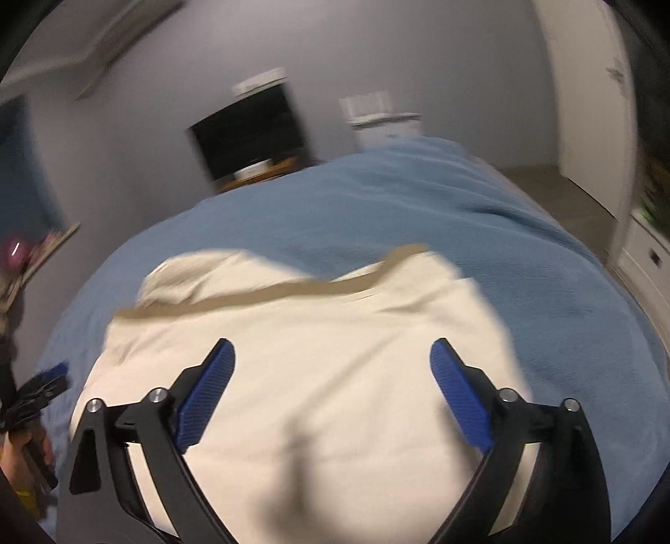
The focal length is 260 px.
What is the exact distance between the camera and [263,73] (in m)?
1.23

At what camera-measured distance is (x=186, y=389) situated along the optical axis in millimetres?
71

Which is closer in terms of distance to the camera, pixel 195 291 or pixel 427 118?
pixel 195 291

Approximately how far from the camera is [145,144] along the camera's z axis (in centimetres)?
142.1

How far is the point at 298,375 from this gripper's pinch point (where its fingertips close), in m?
0.07

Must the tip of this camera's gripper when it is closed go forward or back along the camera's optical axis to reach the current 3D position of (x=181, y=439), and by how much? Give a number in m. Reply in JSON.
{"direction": "back", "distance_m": 0.075}

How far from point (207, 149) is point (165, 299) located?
1520 millimetres

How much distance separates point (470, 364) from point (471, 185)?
0.38 metres

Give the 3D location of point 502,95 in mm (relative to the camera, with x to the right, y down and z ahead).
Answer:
(1200, -1259, 1197)

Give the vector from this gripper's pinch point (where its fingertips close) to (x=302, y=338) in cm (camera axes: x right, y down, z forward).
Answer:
(-2.6, 1.7, 7.4)

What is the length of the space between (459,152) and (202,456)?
2.610ft

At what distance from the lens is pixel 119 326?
0.945 feet

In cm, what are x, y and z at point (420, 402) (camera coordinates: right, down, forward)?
(5.6, 8.4, 14.5)

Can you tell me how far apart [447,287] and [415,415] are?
110 millimetres

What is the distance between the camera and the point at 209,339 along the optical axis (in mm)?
219

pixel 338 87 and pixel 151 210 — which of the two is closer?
pixel 338 87

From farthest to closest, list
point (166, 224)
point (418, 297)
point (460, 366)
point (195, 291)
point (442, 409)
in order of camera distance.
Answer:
point (166, 224)
point (195, 291)
point (418, 297)
point (442, 409)
point (460, 366)

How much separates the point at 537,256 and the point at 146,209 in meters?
2.43

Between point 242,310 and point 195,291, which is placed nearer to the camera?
point 242,310

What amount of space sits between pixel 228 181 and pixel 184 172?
0.43 meters

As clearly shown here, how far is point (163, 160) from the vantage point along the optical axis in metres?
1.51

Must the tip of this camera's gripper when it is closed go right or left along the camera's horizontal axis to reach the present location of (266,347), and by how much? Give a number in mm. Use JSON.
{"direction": "left", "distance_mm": 57}

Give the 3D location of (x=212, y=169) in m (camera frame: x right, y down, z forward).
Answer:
(-0.802, -0.691, 1.484)

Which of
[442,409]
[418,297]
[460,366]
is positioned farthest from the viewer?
[418,297]

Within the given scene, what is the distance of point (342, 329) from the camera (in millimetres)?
207

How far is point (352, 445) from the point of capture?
0.441ft

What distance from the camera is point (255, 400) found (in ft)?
0.55
